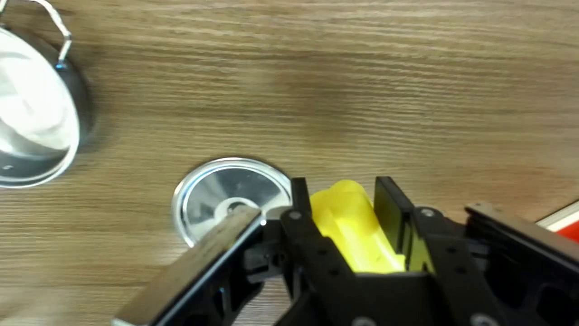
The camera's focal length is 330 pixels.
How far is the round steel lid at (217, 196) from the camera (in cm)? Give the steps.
Physical size ≈ 9.3 cm
Edges: (172, 215), (279, 171)
Size in the image = √((279 − 172)² + (215 − 171)²) = 116 px
Depth = focal length × physical size ÷ size in the image = 330 × 9.3 ÷ 116 = 26.5 cm
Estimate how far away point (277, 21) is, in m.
0.205
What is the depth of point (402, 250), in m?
0.135
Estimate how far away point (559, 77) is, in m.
0.223
